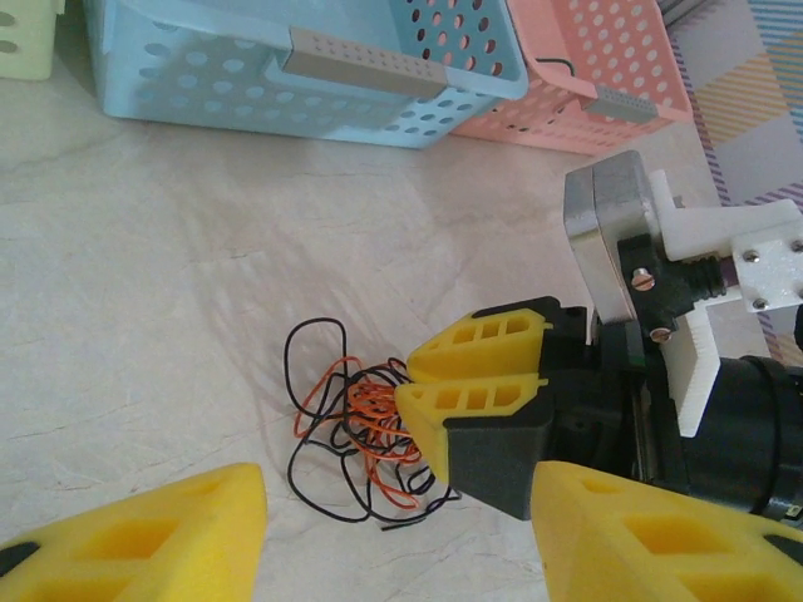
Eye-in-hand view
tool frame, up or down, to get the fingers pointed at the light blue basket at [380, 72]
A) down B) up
B
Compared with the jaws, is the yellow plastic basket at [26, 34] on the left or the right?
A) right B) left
B
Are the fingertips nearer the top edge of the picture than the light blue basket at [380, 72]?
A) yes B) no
B
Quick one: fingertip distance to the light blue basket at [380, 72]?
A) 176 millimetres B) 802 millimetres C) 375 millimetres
A
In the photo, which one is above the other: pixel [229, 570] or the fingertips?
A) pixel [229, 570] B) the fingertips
B
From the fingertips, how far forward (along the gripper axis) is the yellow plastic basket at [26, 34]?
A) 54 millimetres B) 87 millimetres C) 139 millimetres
C
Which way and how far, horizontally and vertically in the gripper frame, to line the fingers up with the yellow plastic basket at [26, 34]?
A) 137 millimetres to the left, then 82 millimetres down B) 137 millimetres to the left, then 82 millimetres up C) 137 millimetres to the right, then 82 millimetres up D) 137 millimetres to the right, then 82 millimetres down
B
